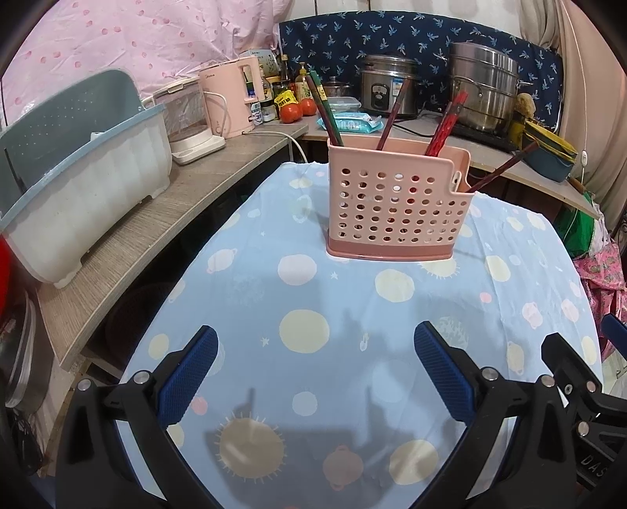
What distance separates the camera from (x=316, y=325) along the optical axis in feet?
0.824

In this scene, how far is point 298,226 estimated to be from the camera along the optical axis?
36.4 centimetres

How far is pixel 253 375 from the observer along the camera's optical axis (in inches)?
8.40

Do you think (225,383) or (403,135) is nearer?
(225,383)

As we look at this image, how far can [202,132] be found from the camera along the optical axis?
0.536 metres

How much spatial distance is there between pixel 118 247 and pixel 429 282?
47.6 centimetres

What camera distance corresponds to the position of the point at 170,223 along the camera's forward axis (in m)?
0.333

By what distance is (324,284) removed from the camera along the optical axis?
0.944ft

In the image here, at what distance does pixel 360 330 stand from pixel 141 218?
0.410 meters

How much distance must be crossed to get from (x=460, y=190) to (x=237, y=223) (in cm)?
34.3

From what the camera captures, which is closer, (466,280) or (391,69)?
(466,280)

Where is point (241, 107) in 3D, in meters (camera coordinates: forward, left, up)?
(0.597, 0.214, 0.437)

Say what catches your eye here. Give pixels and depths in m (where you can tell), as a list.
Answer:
- white dish tub (82,196)
- pink kettle (231,102): 0.567 m
- pink utensil holder (395,211): 0.265 m
- desk (243,250): 0.334 m
- wooden side counter (129,242): 0.308 m

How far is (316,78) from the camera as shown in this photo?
218 millimetres

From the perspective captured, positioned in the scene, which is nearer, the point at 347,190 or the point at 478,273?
the point at 347,190

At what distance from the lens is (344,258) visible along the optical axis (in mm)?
315

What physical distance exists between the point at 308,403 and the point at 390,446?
8.8 centimetres

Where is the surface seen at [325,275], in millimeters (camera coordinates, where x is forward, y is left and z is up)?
(297, -14, -26)
